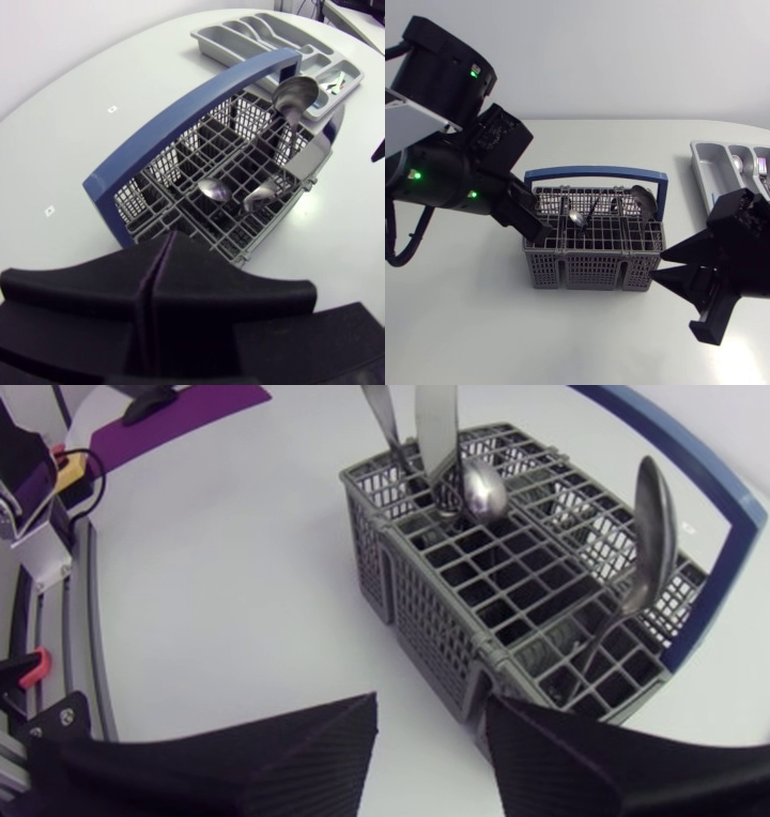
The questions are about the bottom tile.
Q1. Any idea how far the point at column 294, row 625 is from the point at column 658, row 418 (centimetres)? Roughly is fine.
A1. 29

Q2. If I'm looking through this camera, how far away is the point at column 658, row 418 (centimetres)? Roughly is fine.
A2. 12

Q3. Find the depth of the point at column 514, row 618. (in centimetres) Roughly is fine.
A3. 19

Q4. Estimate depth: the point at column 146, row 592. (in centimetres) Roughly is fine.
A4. 37

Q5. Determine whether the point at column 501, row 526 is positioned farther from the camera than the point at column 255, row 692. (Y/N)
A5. N

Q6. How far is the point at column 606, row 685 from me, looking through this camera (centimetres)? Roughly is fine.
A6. 17

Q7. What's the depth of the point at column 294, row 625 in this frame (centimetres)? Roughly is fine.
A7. 34

